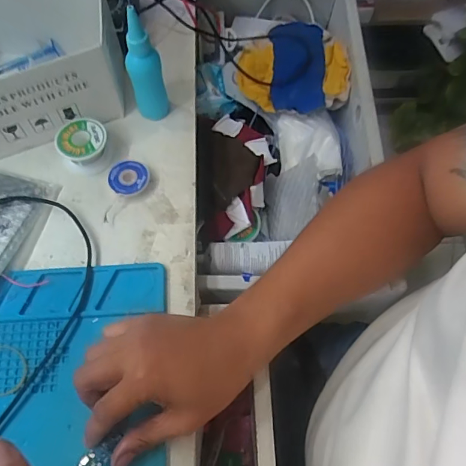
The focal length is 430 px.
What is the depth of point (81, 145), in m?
0.448
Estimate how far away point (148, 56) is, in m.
0.425
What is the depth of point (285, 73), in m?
0.580
